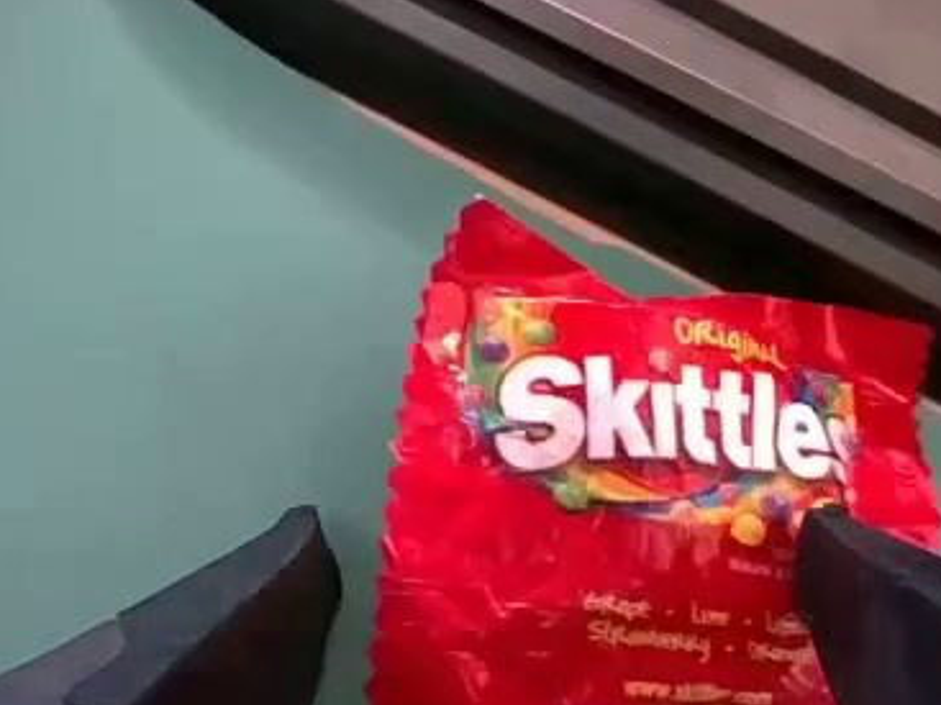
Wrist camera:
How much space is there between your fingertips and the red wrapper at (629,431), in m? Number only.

0.017

